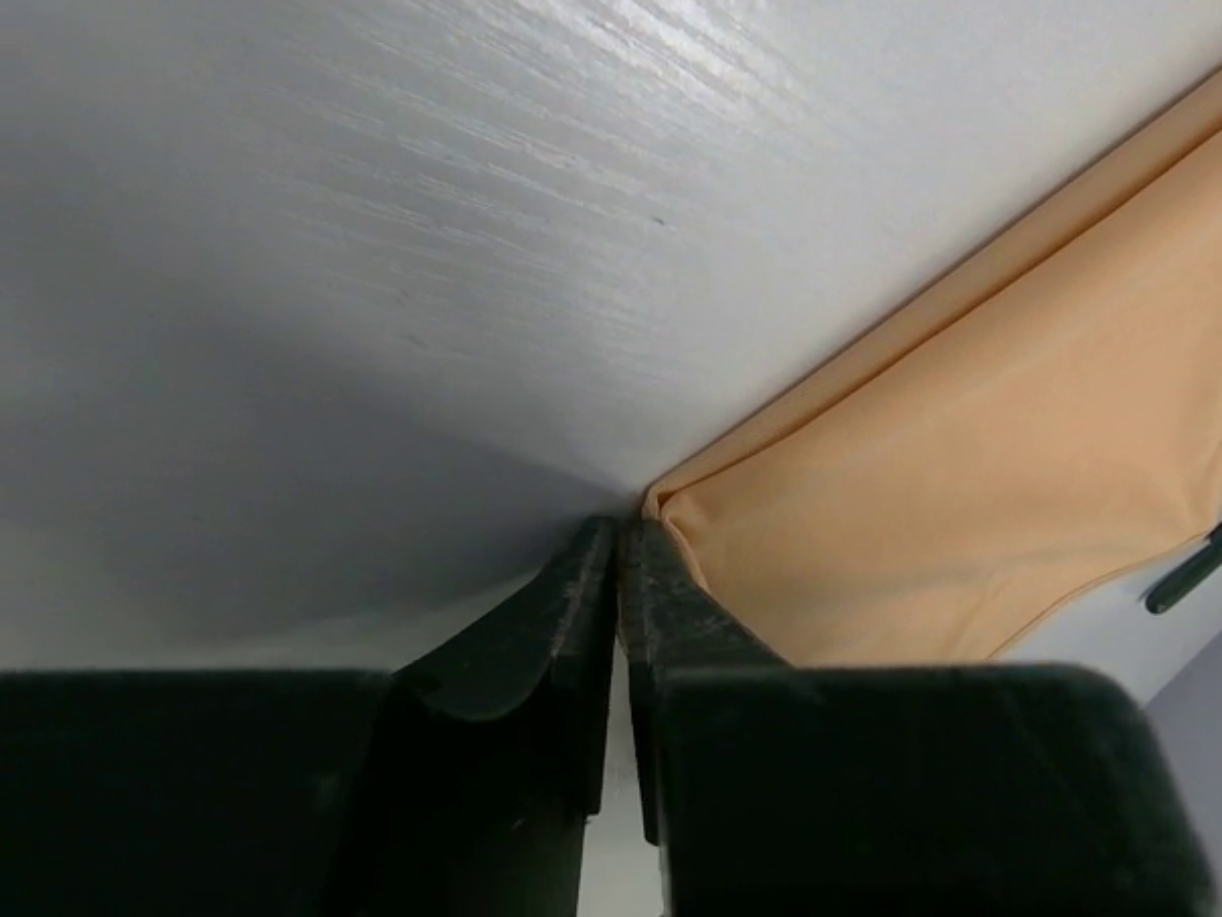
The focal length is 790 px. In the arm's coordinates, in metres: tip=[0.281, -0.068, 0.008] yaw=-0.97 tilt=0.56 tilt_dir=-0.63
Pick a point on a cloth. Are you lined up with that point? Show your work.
Cloth: at (1032, 432)
Spot straight below the gripper: (622, 530)
Gap right in the image: about 0.122 m
Gap up in the image: about -0.025 m, after correcting for the viewing angle (in raw pixels, the point is above the landing spot)
Image right, in the arm's axes = (cos(yaw), sin(yaw)) = (cos(-0.97), sin(-0.97)) = (0.565, -0.825)
Image up, in the arm's axes = (-sin(yaw), cos(yaw)) = (0.825, 0.565)
Move = gap right * image right + gap up * image up = 0.122 * (0.565, -0.825) + (-0.025) * (0.825, 0.565) = (0.048, -0.115) m
Goal = tip + move = (0.281, -0.068) + (0.048, -0.115) = (0.329, -0.183) m
Length of the move = sqrt(0.048^2 + (-0.115)^2) = 0.125 m
Lined up (within 0.02 m)? 0.125 >= 0.02, so no
